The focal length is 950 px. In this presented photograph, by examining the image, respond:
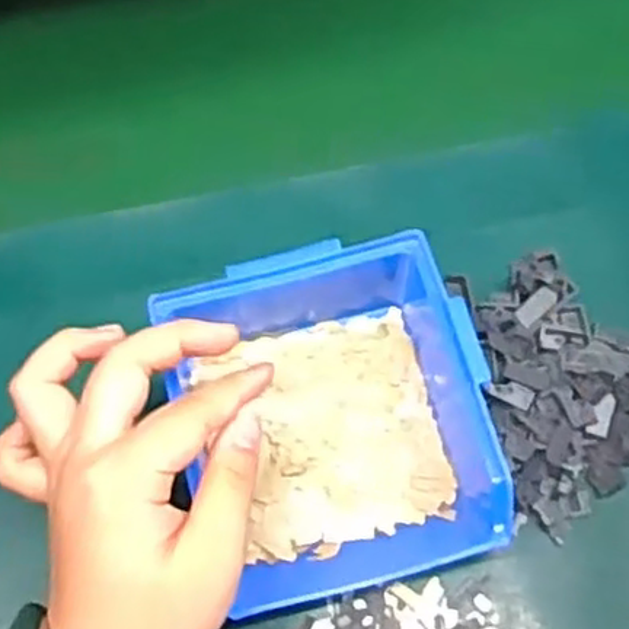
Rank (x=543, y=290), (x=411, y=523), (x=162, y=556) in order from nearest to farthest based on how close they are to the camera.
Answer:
(x=162, y=556) → (x=411, y=523) → (x=543, y=290)

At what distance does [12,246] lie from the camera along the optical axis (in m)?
0.486

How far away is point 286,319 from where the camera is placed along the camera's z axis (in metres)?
0.450

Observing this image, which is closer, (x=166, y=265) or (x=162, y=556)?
(x=162, y=556)

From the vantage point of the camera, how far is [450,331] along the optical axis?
1.289ft

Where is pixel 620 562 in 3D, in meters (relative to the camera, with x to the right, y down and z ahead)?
(0.137, 0.111, 0.417)

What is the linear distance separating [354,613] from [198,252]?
0.635ft

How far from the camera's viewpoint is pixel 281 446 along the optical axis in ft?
1.363

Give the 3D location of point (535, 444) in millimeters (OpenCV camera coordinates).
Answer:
(98, 58, 419)

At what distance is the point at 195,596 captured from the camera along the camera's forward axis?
0.311 meters

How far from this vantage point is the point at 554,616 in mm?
406

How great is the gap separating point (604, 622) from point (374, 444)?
0.128 meters

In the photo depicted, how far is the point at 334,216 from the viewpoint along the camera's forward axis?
478 mm

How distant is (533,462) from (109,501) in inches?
7.91

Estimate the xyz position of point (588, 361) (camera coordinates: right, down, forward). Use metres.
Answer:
(0.126, 0.022, 0.437)

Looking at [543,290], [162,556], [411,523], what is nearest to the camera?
[162,556]

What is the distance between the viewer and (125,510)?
0.985 ft

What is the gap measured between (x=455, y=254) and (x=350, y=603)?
17.6cm

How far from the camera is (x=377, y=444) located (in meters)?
0.420

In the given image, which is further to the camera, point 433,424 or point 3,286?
point 3,286

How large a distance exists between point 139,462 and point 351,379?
0.494 feet

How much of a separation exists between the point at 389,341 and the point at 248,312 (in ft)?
0.222
